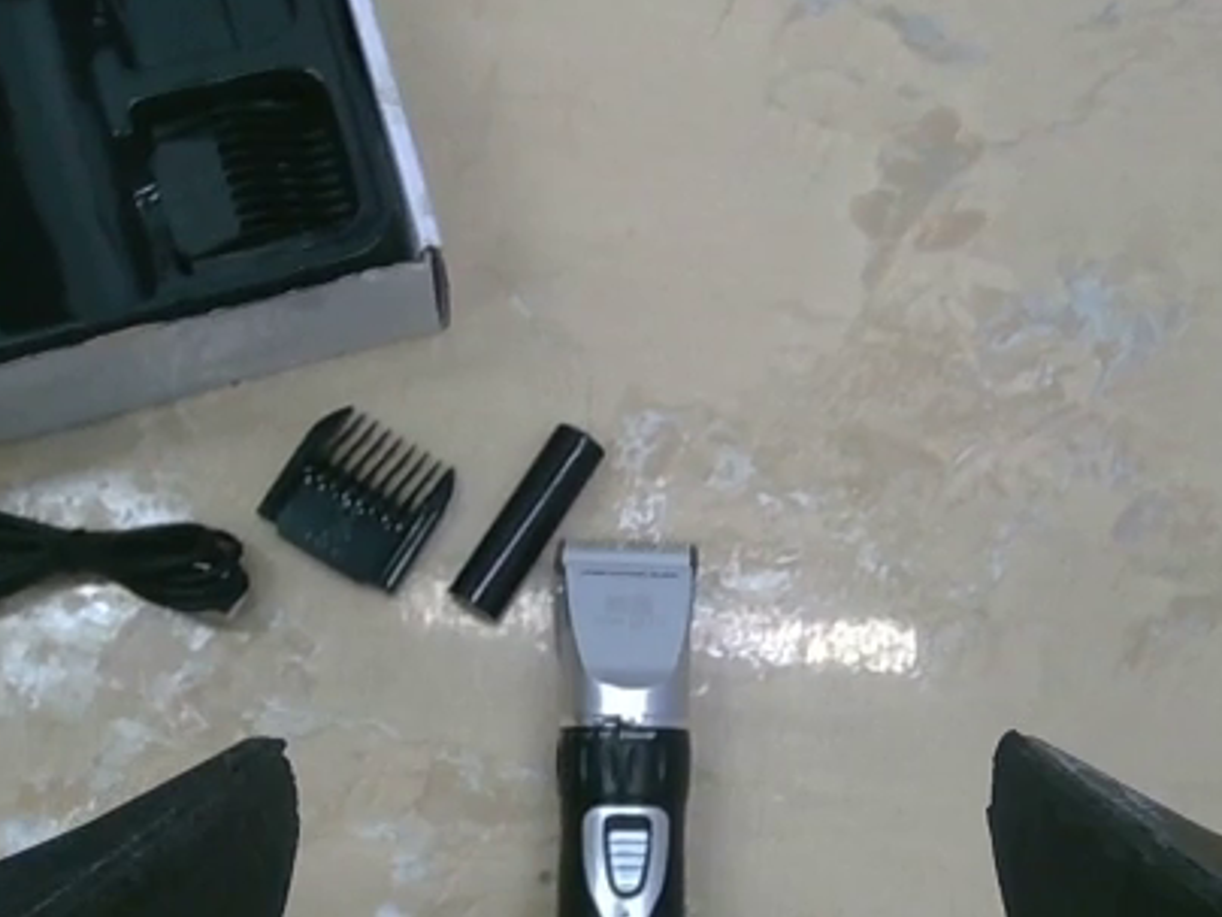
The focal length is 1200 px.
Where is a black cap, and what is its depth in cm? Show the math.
Location: (518, 540)
Edges: (470, 610), (584, 435)
Apparent size = √((584 − 470)² + (610 − 435)²) = 209 px
Real size ≈ 6.6 cm
Distance = focal length × real size ÷ apparent size = 1200 × 6.6 ÷ 209 = 37.9 cm
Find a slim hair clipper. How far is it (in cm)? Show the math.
Location: (624, 600)
Edges: (561, 850), (682, 850)
Apparent size = 682 − 561 = 121 px
Real size ≈ 3.5 cm
Distance = focal length × real size ÷ apparent size = 1200 × 3.5 ÷ 121 = 34.7 cm
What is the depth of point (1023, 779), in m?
0.137
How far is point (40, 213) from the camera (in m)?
0.337
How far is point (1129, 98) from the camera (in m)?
0.434
